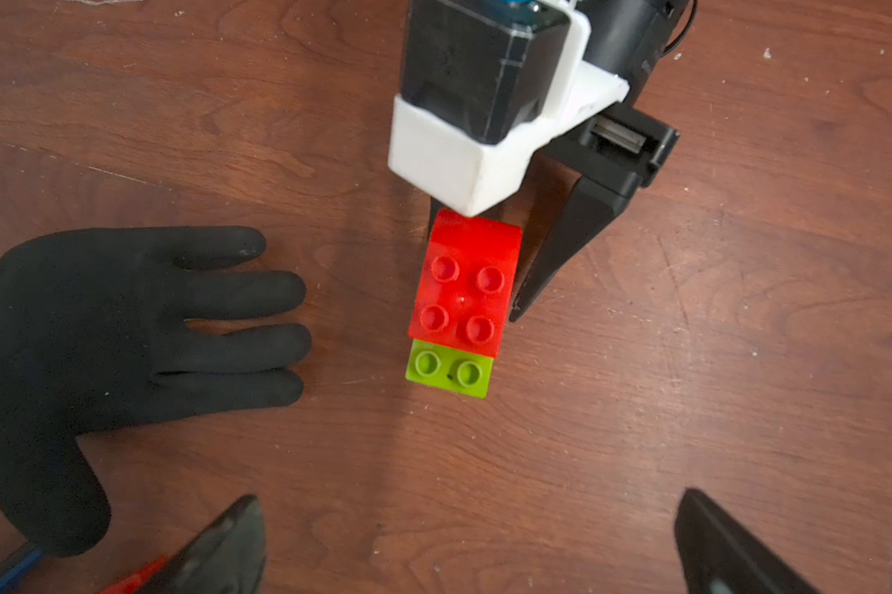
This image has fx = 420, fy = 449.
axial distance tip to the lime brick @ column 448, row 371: 74 mm
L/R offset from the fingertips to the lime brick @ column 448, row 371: 11 mm to the left
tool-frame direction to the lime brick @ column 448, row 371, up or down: down
